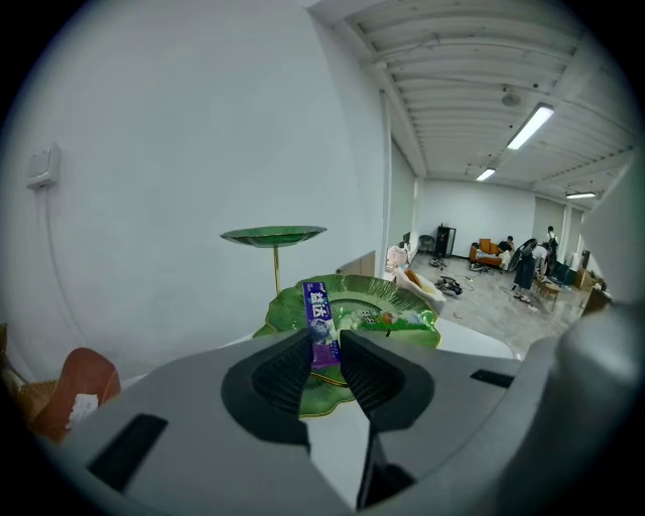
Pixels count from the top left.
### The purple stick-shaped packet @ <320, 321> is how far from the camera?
4.2 inches.

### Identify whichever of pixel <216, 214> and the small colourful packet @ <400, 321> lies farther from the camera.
Pixel <216, 214>.

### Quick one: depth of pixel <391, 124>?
64.7 inches.

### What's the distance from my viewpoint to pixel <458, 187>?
137.3 inches.

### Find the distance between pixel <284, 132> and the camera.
18.2 inches.

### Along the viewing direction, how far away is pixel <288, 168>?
20.4 inches.

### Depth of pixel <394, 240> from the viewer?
104.5 inches.

